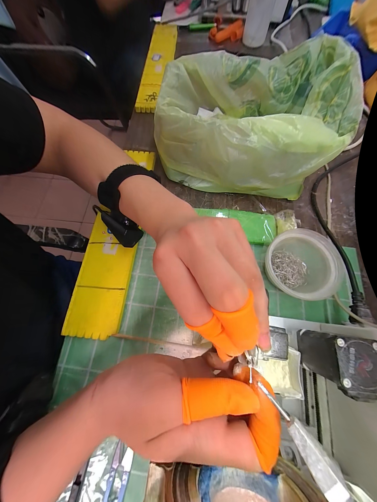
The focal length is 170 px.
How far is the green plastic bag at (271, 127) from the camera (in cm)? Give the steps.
Edge pixels: (153, 117), (361, 117)
Actual span: about 36.8 cm
Span in the image = 361 - 153 = 208 px
Distance = focal length * actual span / span in the image = 170 * 36.8 / 208 = 30.1 cm
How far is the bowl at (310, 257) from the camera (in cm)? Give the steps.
Edge pixels: (264, 264), (344, 264)
Actual span: about 12.0 cm
Span in the image = 344 - 264 = 80 px
Distance = focal length * actual span / span in the image = 170 * 12.0 / 80 = 25.5 cm
